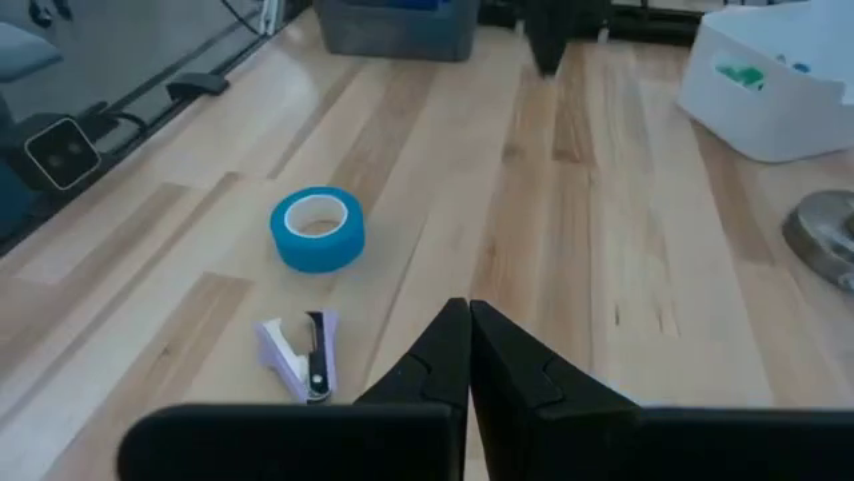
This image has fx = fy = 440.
The tape located at x=315, y=253: how wide? Use a full sentence. Answer: The width of the tape located at x=315, y=253 is 2.3 inches.
how far is it the tape located at x=315, y=253 to the white bin located at x=781, y=118
Use a full sentence. Answer: Between the tape located at x=315, y=253 and the white bin located at x=781, y=118, the distance is 15.1 inches.
Report the depth value at the tape located at x=315, y=253. Use a full sentence. Answer: The range from the camera to the tape located at x=315, y=253 is 11.0 inches.
